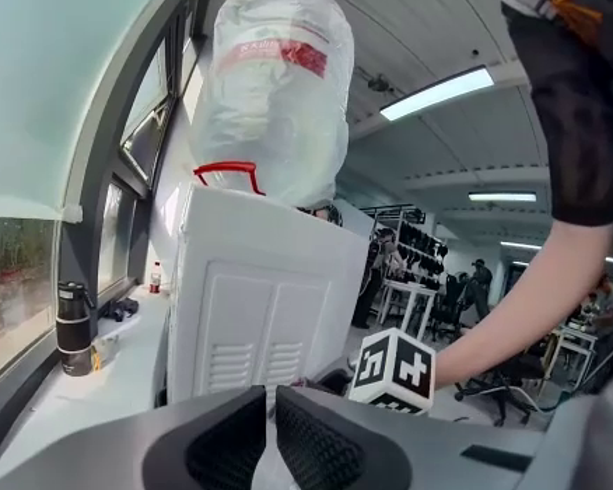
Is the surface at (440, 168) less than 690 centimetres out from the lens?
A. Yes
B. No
A. Yes
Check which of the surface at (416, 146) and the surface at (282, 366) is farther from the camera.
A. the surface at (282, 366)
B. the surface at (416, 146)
B. the surface at (416, 146)
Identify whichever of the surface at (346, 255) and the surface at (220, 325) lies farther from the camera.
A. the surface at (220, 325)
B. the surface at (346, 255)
B. the surface at (346, 255)
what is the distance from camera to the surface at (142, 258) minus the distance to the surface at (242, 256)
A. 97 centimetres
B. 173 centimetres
A. 97 centimetres
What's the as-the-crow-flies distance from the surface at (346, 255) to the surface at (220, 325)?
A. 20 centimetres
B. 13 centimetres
A. 20 centimetres
